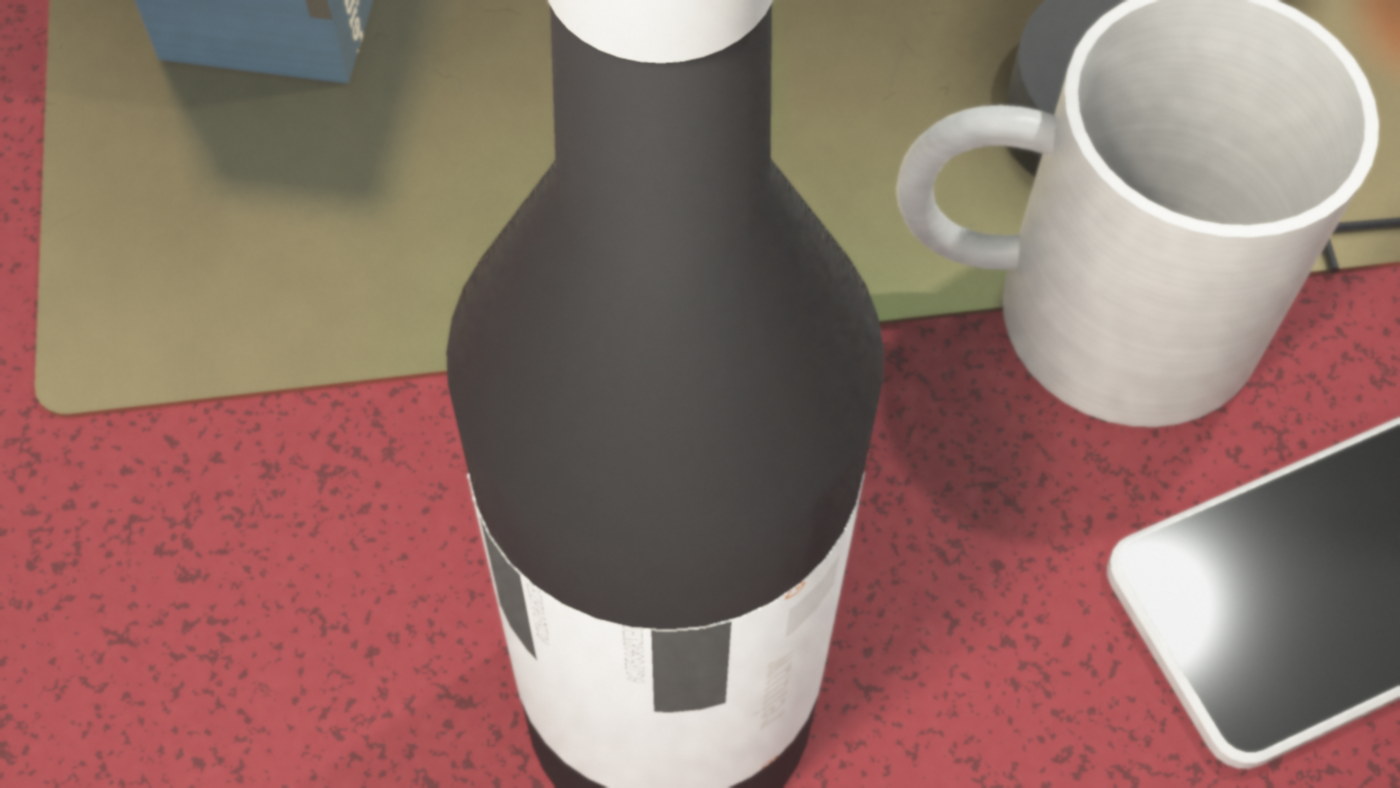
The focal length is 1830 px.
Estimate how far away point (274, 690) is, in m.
0.481
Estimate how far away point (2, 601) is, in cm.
49.2
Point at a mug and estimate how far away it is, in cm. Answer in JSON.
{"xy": [1191, 147], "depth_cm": 52.0}
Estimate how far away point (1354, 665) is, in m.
0.479
